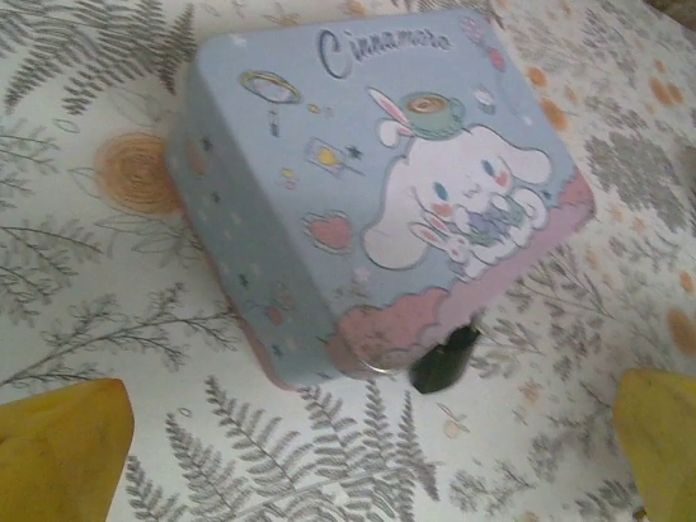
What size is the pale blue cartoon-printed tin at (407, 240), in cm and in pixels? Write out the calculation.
Real size ≈ 17.0 cm
Edges: (297, 25), (469, 360)
Apparent size = √((469 - 297)² + (360 - 25)²) = 377 px
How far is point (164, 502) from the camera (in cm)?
17.3
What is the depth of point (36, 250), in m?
0.182
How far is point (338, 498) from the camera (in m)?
0.205
